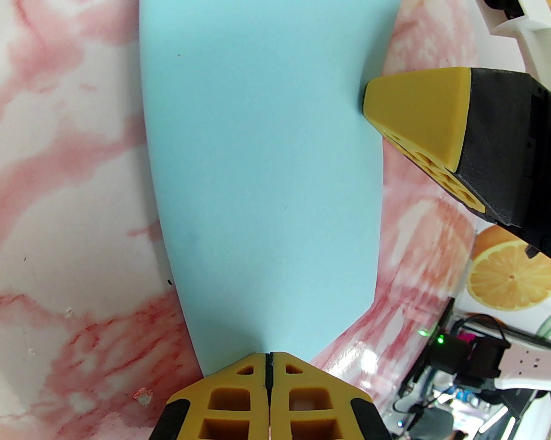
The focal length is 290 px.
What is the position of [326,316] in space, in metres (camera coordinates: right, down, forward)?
(0.024, 0.039, 0.113)

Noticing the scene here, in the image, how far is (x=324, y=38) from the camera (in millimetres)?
76

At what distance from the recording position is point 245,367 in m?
0.08

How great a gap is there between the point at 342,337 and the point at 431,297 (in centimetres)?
20.0

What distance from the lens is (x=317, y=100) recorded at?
80mm

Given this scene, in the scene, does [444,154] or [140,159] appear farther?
[444,154]

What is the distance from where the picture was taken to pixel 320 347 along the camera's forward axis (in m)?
0.12

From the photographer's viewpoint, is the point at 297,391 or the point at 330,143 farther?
the point at 330,143

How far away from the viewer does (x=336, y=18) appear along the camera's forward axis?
77mm

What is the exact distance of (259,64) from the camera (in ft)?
0.21

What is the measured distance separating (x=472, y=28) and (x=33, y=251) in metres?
0.54

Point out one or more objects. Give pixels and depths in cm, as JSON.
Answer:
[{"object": "folded light-blue paper sheet", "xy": [262, 172], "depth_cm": 7.3}]

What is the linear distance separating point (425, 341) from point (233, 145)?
0.41m

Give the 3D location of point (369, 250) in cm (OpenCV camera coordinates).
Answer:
(4.6, 1.3, 12.5)

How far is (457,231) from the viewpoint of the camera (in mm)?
291

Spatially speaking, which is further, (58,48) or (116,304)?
(116,304)

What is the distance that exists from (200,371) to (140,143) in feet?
0.21

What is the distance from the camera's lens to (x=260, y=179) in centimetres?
7.4
